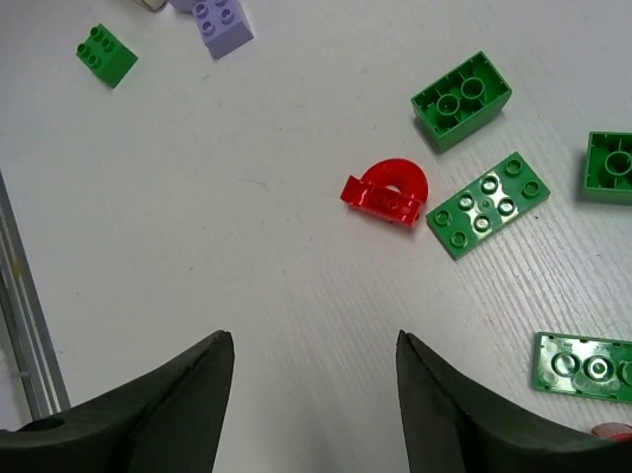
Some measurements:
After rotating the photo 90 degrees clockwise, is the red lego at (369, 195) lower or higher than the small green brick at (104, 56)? lower
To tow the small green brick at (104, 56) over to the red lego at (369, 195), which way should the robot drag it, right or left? right
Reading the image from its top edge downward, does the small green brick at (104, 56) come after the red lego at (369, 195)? no
